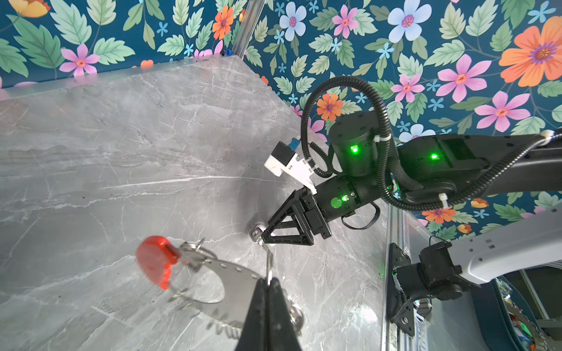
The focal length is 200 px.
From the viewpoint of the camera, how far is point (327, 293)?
0.375m

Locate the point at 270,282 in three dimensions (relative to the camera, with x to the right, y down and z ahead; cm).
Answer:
(0.1, 4.4, 8.9)

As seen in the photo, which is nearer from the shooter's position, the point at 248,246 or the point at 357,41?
the point at 248,246

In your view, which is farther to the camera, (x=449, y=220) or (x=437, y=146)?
(x=449, y=220)

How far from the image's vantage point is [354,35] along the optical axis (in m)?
0.543

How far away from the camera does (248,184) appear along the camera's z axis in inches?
16.15

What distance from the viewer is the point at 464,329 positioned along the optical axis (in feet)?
1.717

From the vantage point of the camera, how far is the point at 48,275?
0.212 metres

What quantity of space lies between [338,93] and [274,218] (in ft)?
1.644

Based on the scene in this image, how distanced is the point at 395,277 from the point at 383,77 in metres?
0.500

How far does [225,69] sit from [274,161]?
419 mm

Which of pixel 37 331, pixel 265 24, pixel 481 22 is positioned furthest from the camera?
pixel 265 24

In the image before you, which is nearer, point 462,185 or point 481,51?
point 462,185

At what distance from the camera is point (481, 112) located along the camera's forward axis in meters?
0.504

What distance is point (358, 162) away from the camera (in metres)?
0.244

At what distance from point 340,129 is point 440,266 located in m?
0.364

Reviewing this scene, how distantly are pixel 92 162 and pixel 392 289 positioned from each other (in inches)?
24.83

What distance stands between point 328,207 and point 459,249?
1.021 feet

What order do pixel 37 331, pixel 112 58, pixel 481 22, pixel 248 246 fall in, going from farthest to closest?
pixel 481 22
pixel 112 58
pixel 248 246
pixel 37 331

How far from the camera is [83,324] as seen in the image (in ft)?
0.678

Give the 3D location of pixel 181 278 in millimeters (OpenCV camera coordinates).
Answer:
(-120, 130, 270)

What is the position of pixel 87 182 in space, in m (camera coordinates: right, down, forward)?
(-0.251, 0.007, 0.272)

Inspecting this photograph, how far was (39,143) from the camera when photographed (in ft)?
0.874
